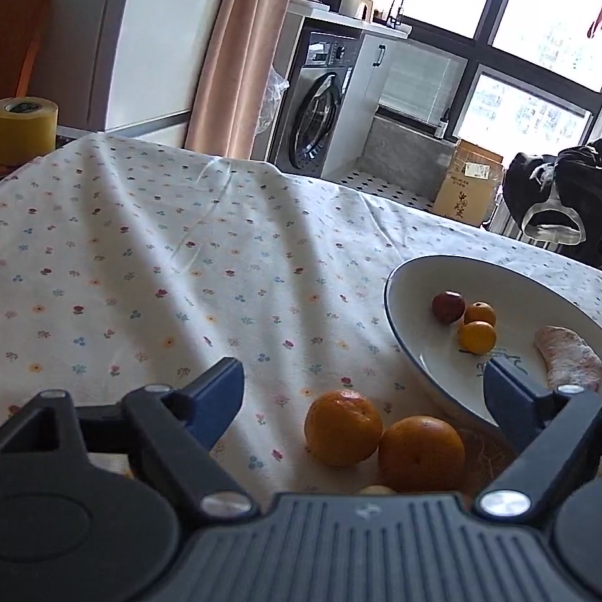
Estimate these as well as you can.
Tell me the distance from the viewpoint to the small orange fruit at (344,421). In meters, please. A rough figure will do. It's 0.22 meters away.
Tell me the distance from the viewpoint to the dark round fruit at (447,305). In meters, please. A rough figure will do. It's 0.36 meters away.
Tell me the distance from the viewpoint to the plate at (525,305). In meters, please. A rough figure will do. It's 0.40 meters away.
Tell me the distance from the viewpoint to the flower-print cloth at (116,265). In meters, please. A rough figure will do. It's 0.30 meters away.
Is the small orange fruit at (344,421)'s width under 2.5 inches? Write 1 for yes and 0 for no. 1
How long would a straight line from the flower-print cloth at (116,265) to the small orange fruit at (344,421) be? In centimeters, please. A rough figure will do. About 19 centimeters.
